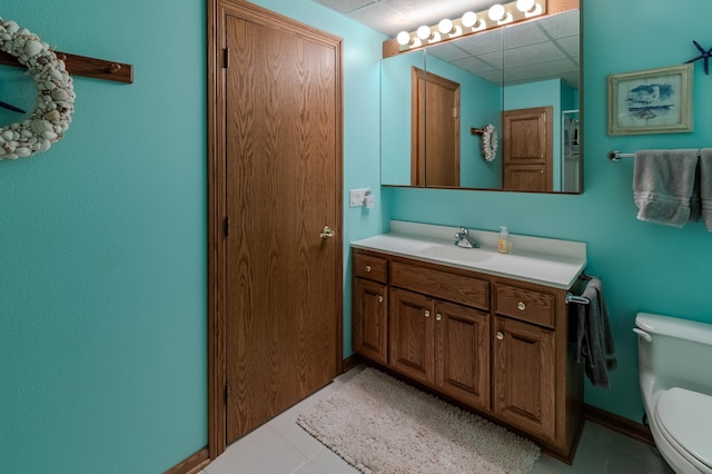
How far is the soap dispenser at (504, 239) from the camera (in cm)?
228.1
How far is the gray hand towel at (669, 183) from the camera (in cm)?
168.9
